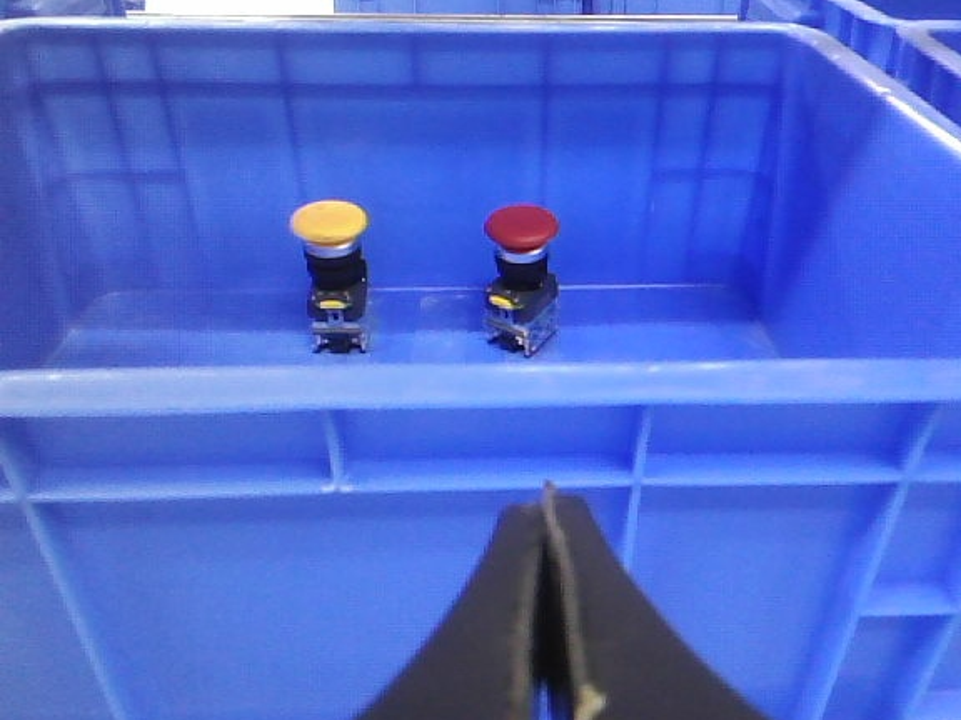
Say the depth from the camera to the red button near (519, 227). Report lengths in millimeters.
That's 427 millimeters.
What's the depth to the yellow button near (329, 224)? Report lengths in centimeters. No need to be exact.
Approximately 42 centimeters.
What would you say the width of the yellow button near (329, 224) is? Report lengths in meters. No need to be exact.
Maybe 0.04 meters.
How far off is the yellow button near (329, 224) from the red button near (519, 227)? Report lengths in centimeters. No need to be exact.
Looks like 10 centimeters.
